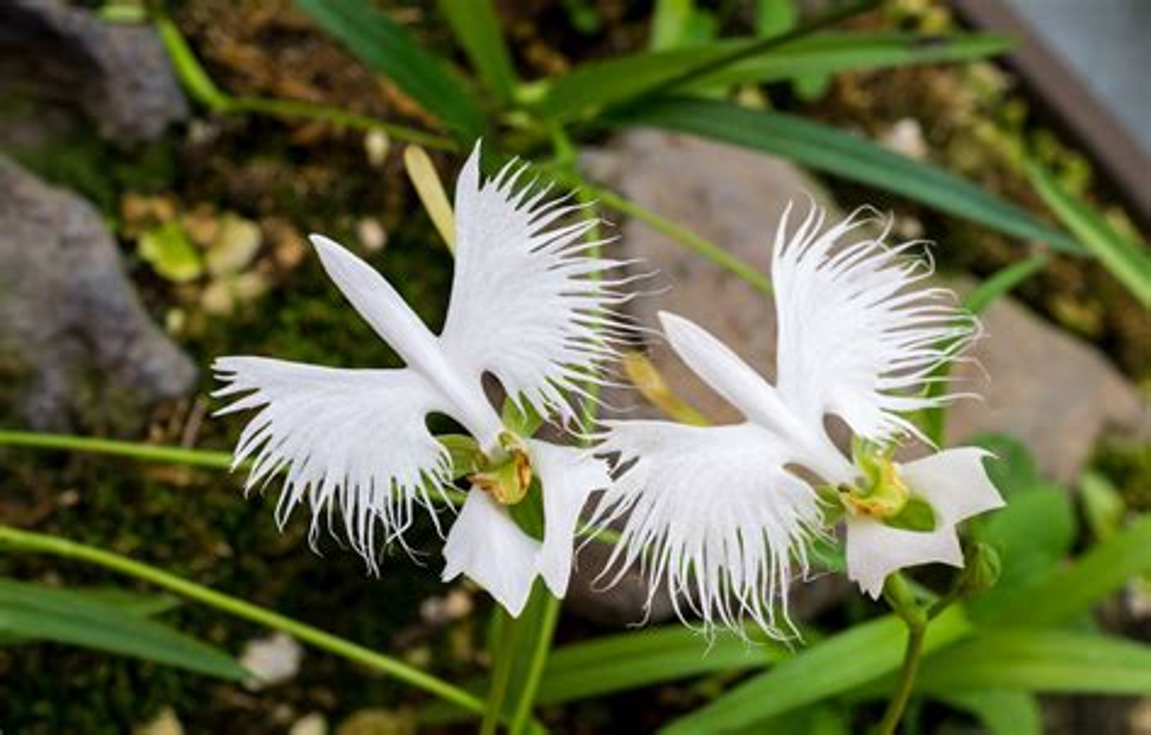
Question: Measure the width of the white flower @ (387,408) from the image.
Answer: 0.03m

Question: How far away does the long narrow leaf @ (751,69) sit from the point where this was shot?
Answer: 0.24m

